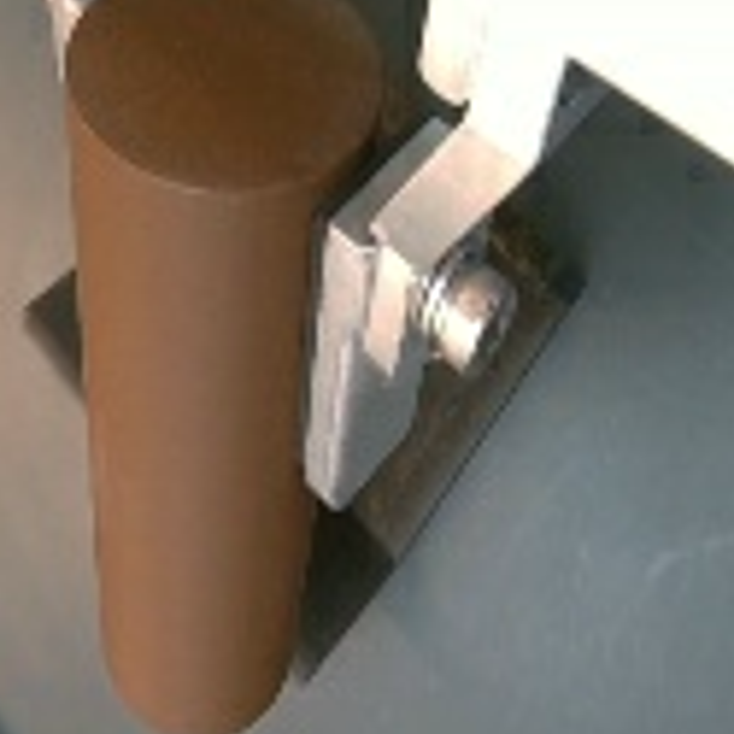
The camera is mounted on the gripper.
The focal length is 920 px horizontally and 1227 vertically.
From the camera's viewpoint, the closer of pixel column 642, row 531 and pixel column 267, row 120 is pixel column 267, row 120.
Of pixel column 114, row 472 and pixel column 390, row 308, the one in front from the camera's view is pixel column 390, row 308.
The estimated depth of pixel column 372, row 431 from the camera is 5.1 in.
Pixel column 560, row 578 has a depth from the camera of 10.5 in.
